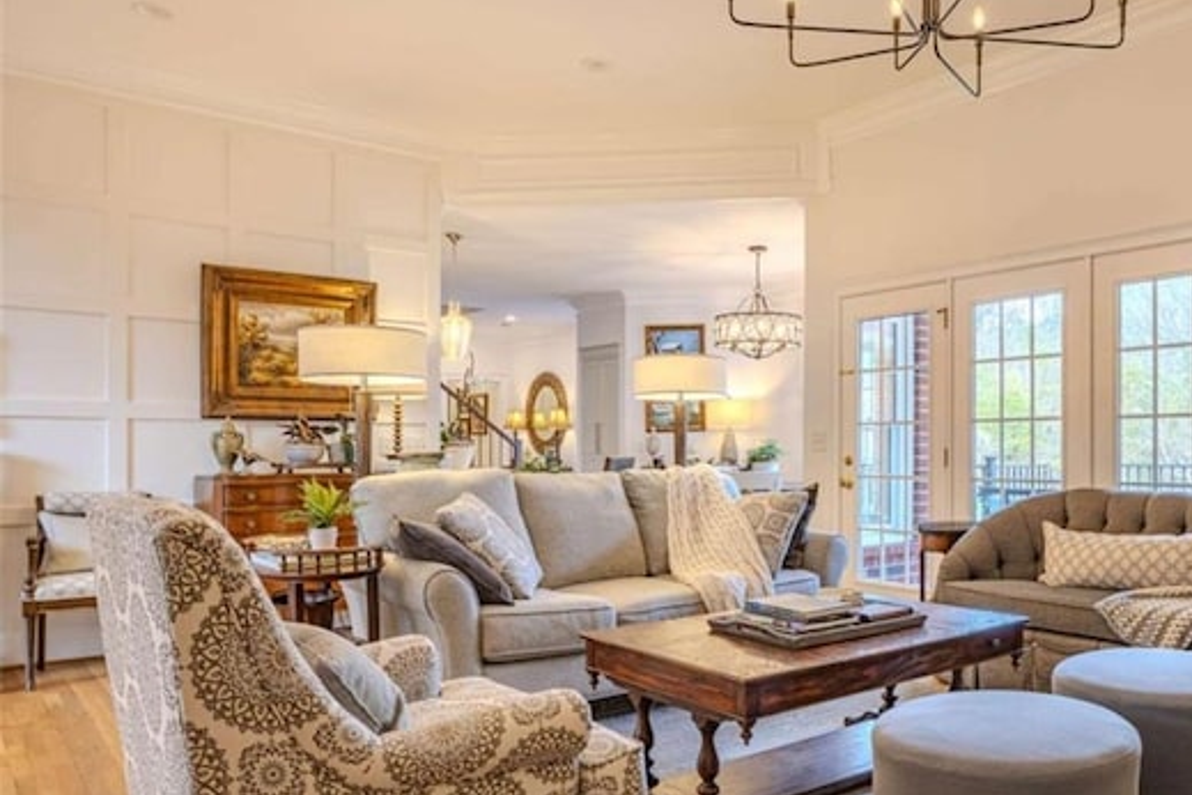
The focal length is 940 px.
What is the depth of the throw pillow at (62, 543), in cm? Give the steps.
Edge pixels: (65, 514), (65, 573)
Physical size ≈ 28.8 cm
Apparent size = 573 - 514 = 59 px
Depth = focal length × physical size / apparent size = 940 × 28.8 / 59 = 458.8 cm
